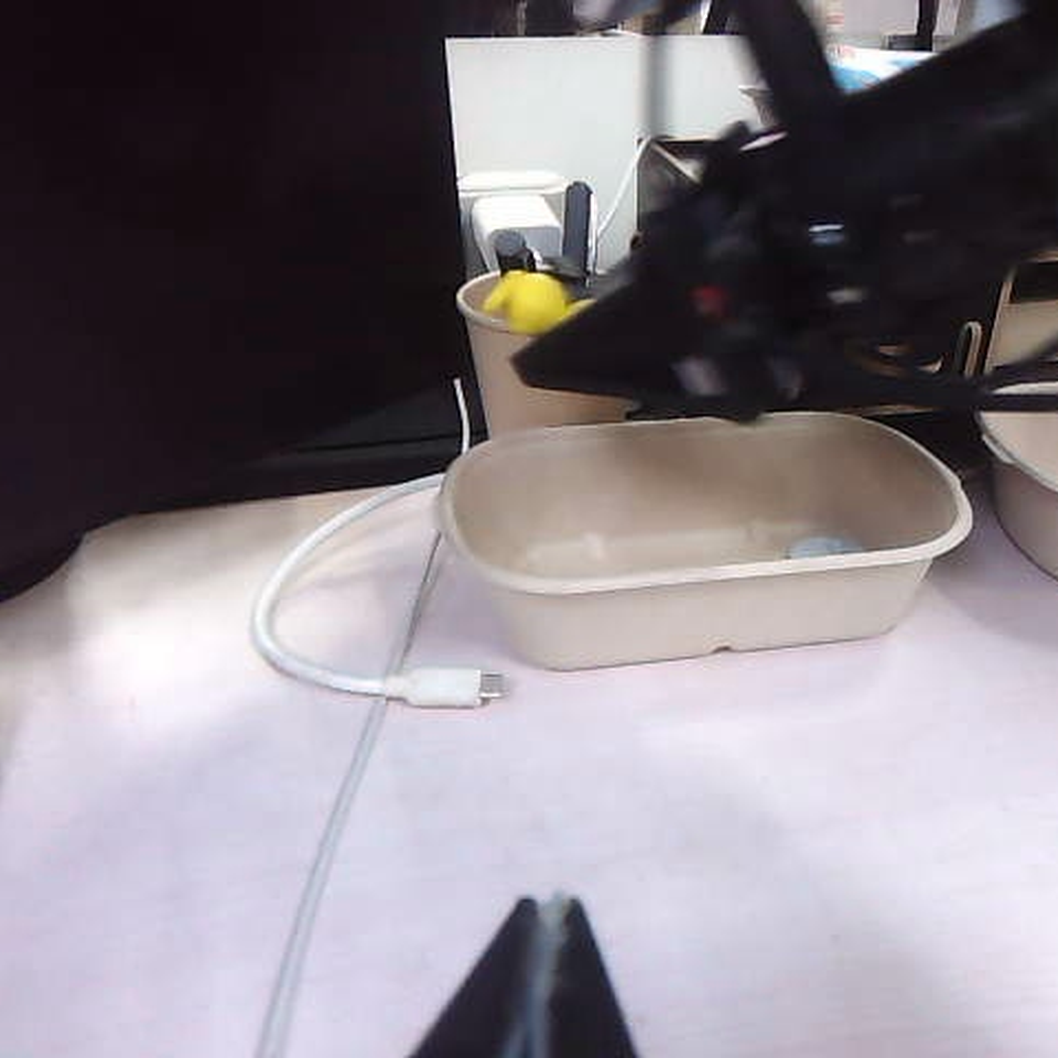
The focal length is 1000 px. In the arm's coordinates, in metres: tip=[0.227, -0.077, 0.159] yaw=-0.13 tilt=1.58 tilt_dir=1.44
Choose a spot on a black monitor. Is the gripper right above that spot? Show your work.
Black monitor: at (195, 241)
Where the gripper would land: below the image
Error right in the image: about -0.138 m
Error up in the image: about 0.259 m
Image right, in the arm's axes = (cos(yaw), sin(yaw)) = (cos(-0.13), sin(-0.13)) = (0.992, -0.130)
Image up, in the arm's axes = (-sin(yaw), cos(yaw)) = (0.130, 0.992)
Move = error right * image right + error up * image up = -0.138 * (0.992, -0.130) + 0.259 * (0.130, 0.992) = (-0.103, 0.275) m
New position = tip + move = (0.227, -0.077) + (-0.103, 0.275) = (0.124, 0.198) m
Distance to move = sqrt((-0.103)^2 + 0.275^2) = 0.294 m
Lined up (within 0.02 m)? 0.294 >= 0.02, so no
